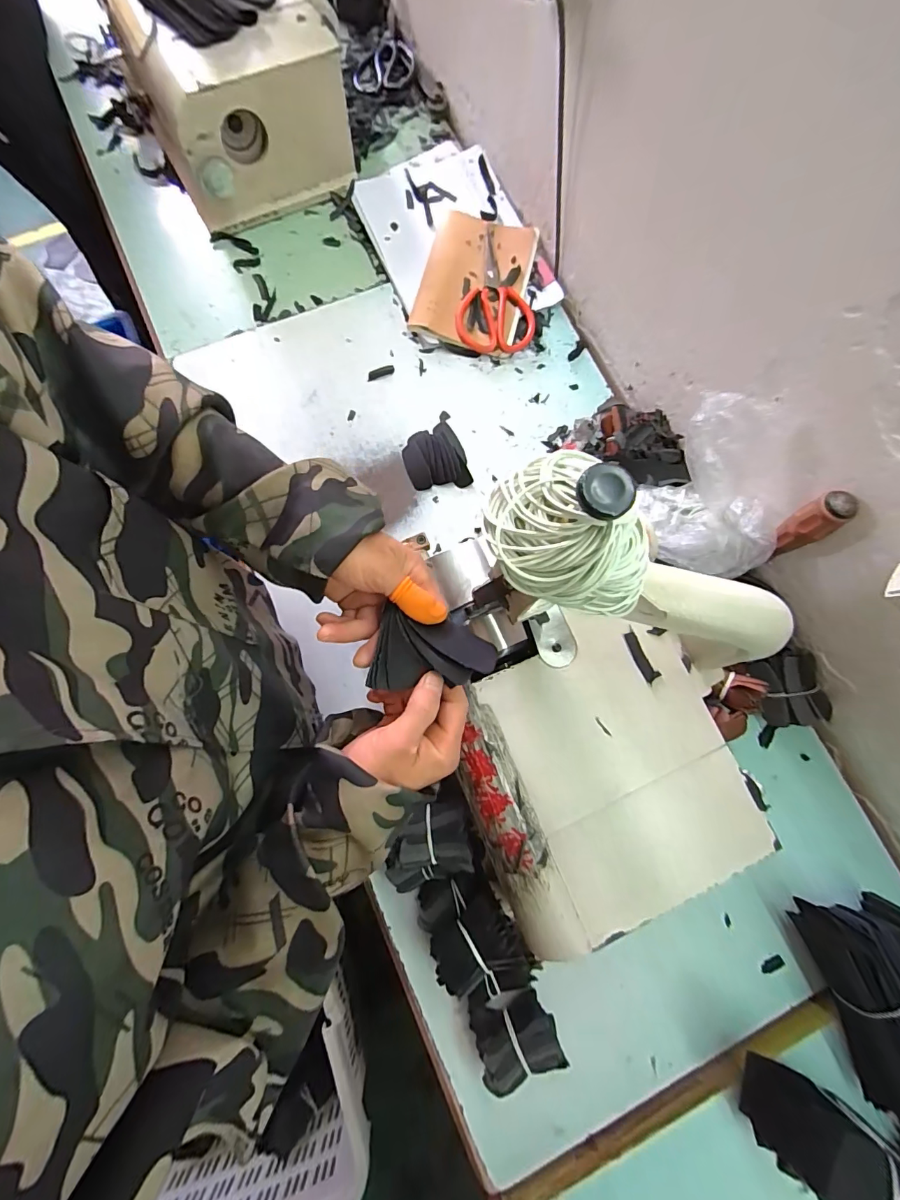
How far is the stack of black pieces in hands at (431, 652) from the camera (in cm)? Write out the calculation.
Edges: (374, 652), (497, 652)
Physical span parallel to the image plane: about 8.7 cm
Span in pixels = 497 - 374 = 123 px
Focal length: about 440 px
Depth = focal length * physical span / span in pixels = 440 * 8.7 / 123 = 31.1 cm
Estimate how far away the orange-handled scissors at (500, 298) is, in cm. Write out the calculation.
Edges: (486, 224), (535, 335)
Physical span parallel to the image plane: about 16.9 cm
Span in pixels = sqrt((535 - 486)^2 + (335 - 224)^2) = 121 px
Depth = focal length * physical span / span in pixels = 440 * 16.9 / 121 = 61.5 cm
